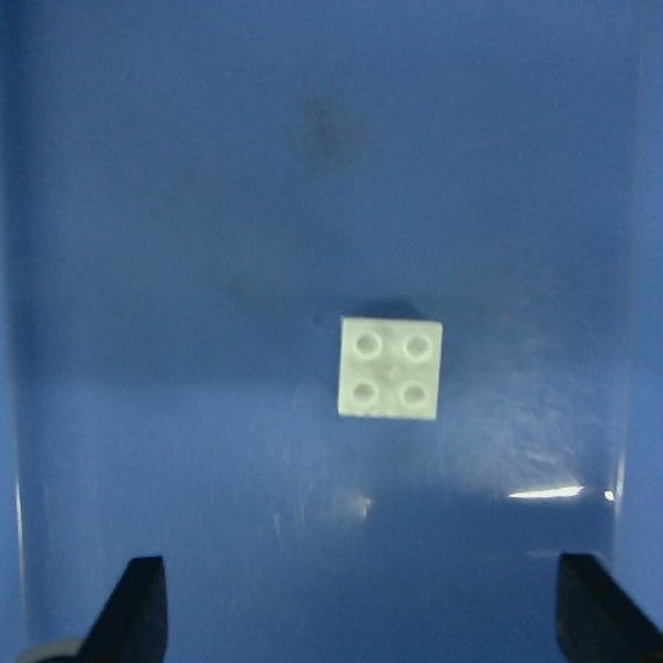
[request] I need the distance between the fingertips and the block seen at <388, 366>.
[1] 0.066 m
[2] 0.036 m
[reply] 1
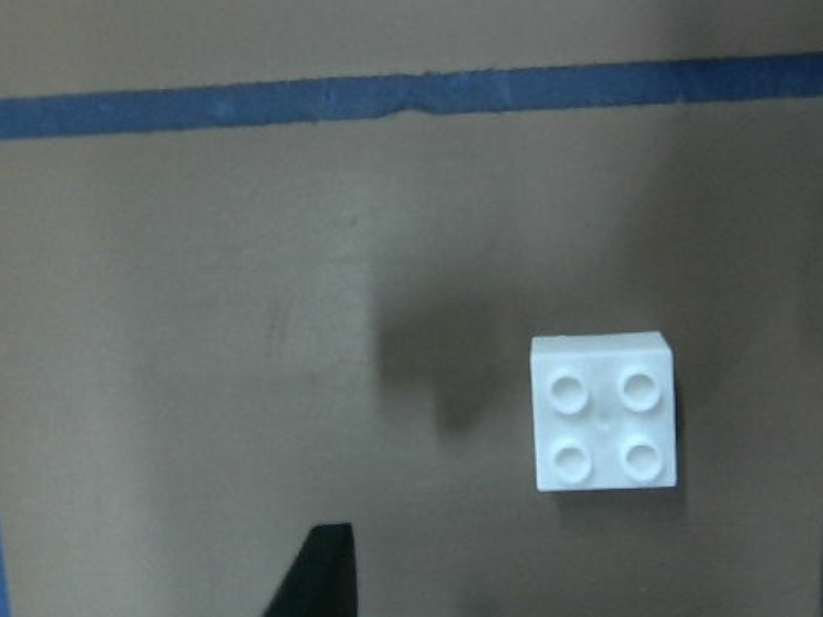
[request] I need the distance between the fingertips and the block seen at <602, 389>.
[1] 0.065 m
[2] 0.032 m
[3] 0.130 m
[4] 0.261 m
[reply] 2
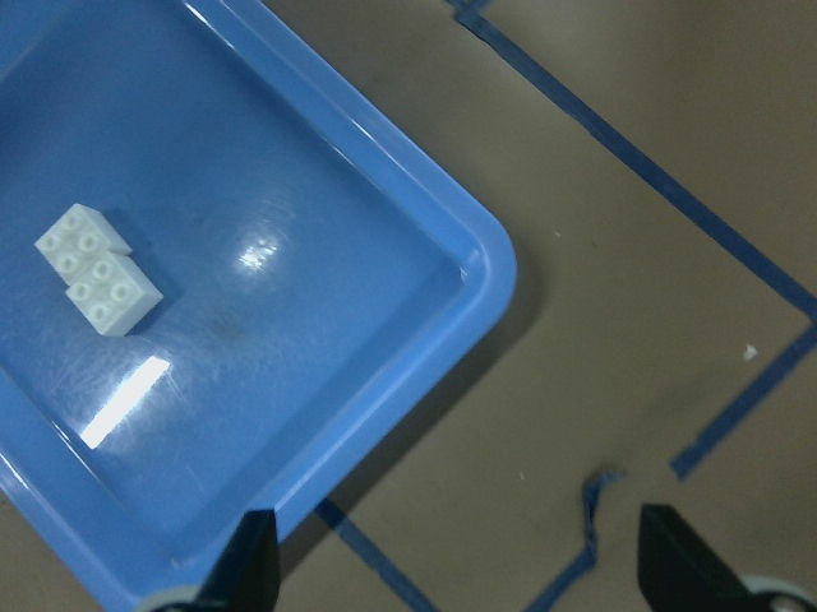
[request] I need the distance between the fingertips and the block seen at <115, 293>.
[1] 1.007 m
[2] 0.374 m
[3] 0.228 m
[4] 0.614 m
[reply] 3
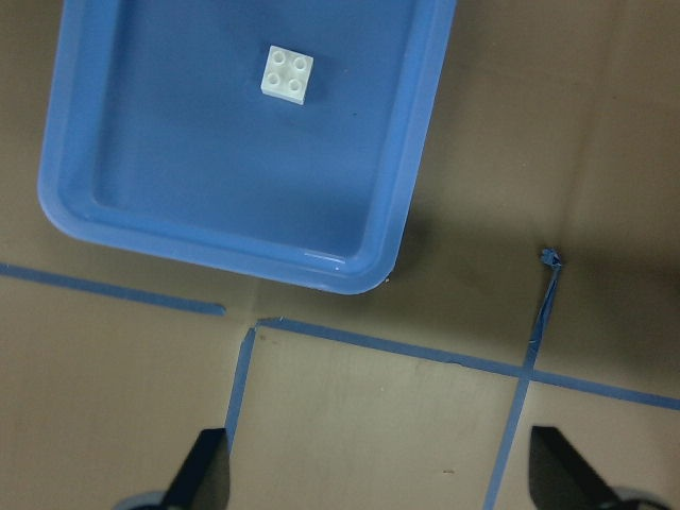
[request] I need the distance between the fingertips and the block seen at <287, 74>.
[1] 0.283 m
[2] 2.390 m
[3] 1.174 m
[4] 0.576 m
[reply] 1
